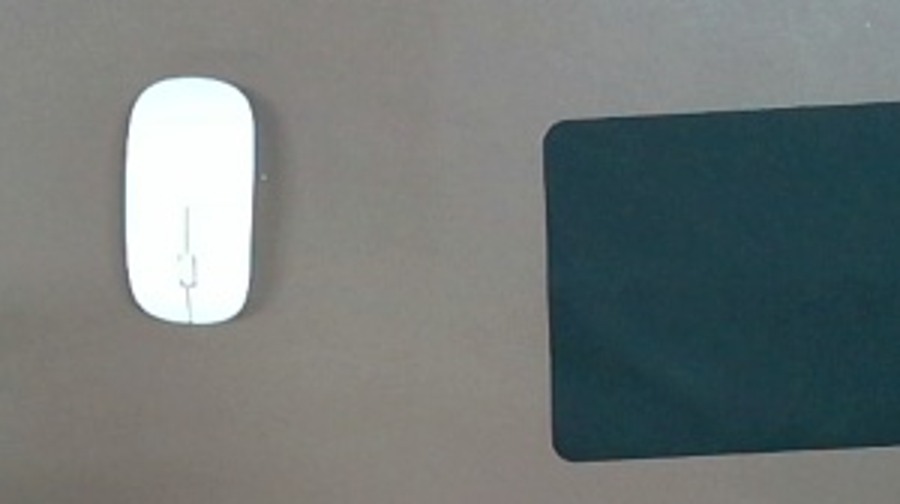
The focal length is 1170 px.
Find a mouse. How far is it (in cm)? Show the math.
Pixel: (190, 127)
Opposite edges: (184, 322), (193, 79)
Size in the image = √((193 − 184)² + (322 − 79)²) = 243 px
Real size ≈ 11.1 cm
Distance from the camera = focal length × real size / size in the image = 1170 × 11.1 / 243 = 53.4 cm
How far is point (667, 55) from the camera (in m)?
0.526
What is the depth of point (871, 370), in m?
0.552
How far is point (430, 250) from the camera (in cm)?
54.6
